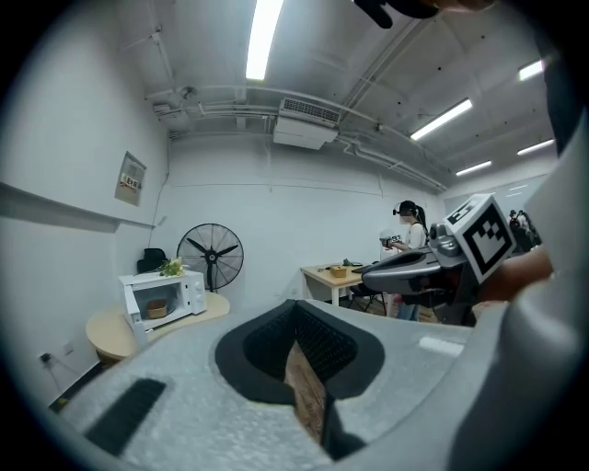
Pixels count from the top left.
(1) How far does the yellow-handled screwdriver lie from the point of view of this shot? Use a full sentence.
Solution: I can't see the yellow-handled screwdriver here.
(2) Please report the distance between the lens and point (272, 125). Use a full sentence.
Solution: Point (272, 125) lies at roughly 2.12 m from the camera.
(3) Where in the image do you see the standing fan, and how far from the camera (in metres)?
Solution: (210, 258), 1.46 m
